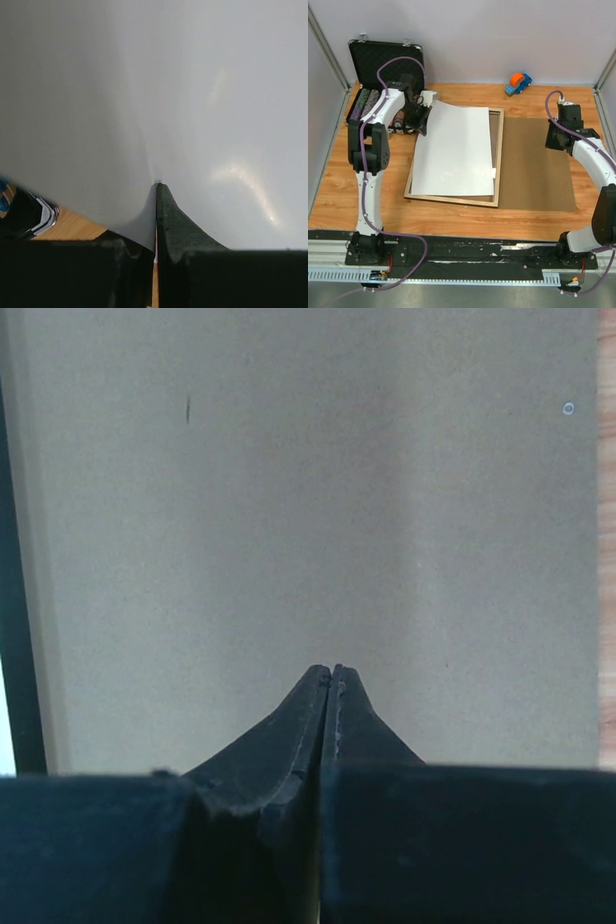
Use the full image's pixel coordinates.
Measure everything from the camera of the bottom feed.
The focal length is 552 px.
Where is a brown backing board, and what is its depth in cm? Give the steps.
Pixel: (296, 502)
Opposite edges: (21, 539), (596, 539)
Size in the image = 596 − 21 = 575 px
True size ≈ 25.7 cm
Depth = focal length × true size ÷ size in the image = 552 × 25.7 ÷ 575 = 24.7 cm
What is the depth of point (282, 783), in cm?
7.2
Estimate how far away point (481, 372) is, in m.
0.222
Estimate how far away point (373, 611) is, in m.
0.244
